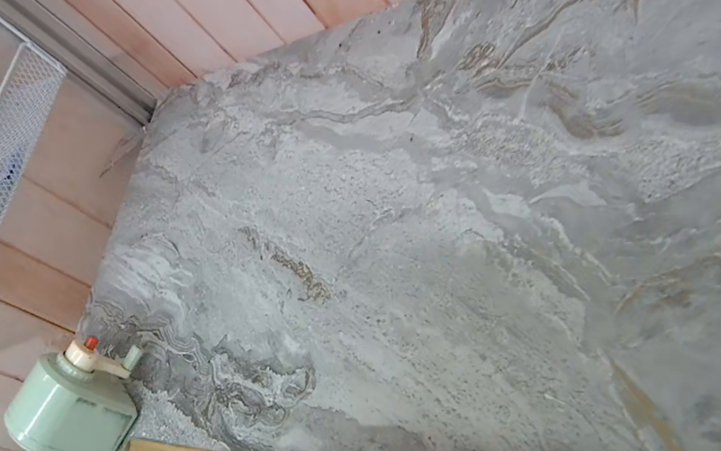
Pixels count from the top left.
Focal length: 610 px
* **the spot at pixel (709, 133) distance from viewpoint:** 32.7 centimeters
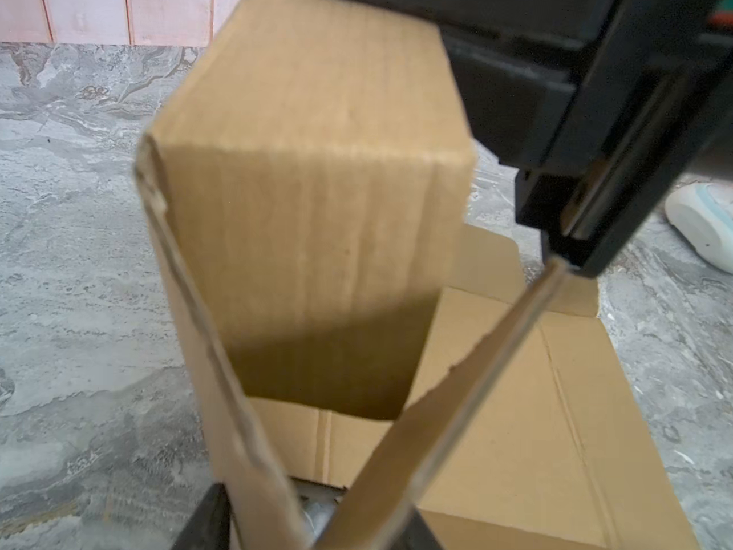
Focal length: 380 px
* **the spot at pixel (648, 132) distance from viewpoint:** 9.4 centimeters
